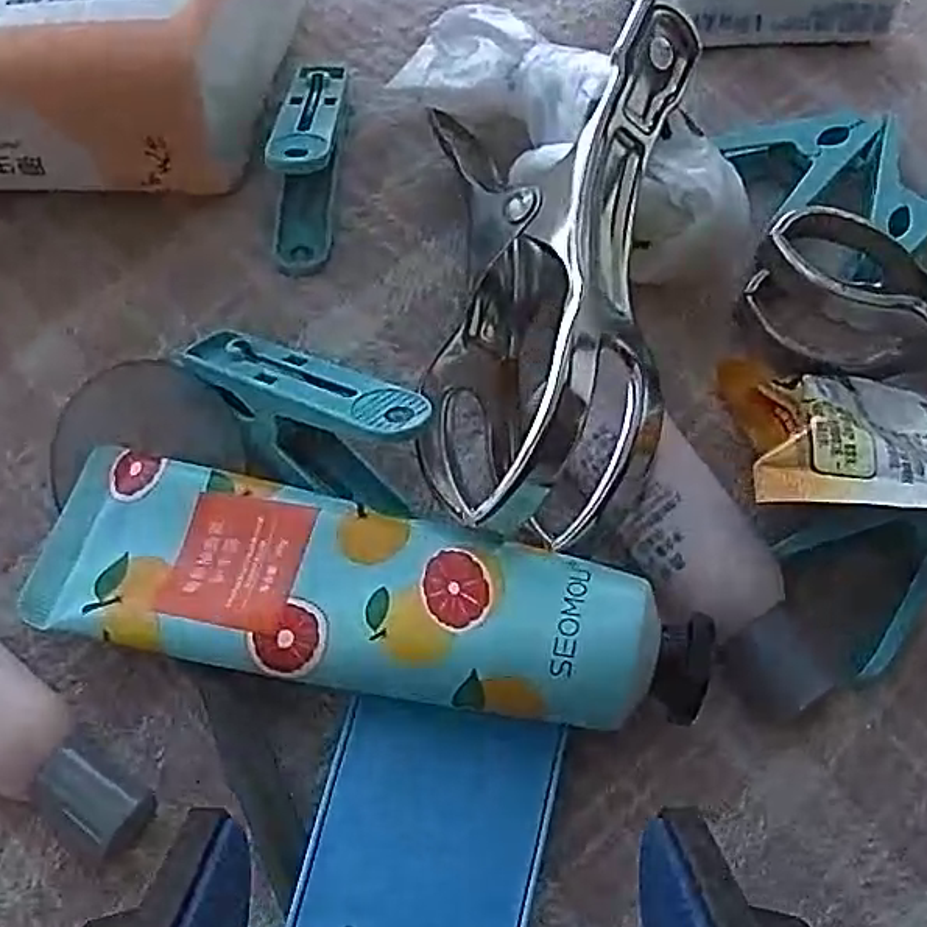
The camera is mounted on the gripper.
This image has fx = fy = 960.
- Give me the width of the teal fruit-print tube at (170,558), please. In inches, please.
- 1.1 inches
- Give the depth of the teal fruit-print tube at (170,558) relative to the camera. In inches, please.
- 6.1 inches
